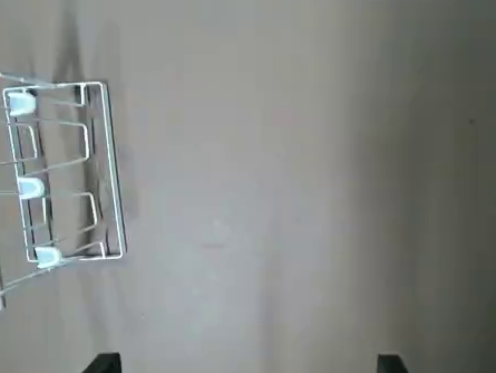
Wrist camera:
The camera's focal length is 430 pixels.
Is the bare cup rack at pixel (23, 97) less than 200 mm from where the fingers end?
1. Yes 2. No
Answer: 2. No
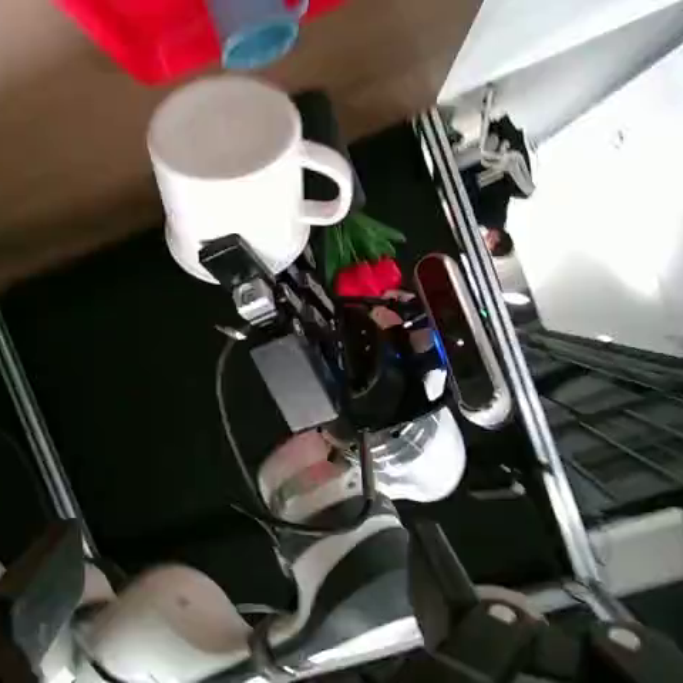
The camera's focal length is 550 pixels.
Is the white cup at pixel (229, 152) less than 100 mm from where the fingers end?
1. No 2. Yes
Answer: 1. No
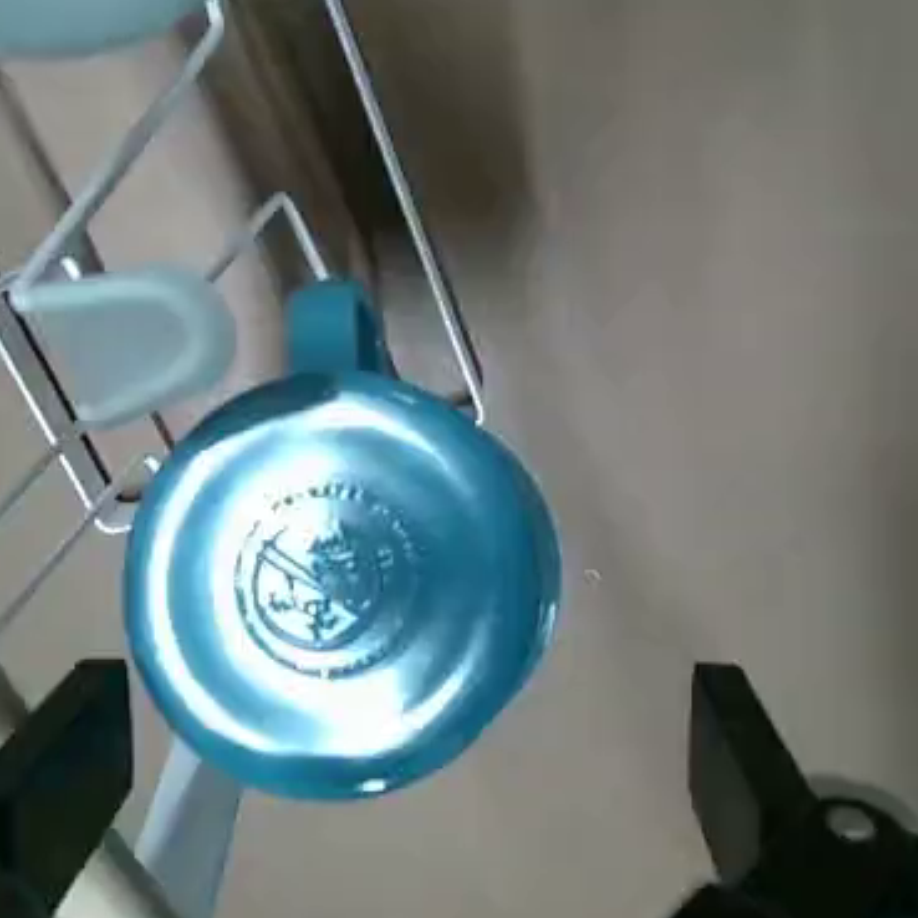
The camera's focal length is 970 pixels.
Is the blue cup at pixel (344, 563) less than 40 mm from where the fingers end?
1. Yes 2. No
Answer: 1. Yes
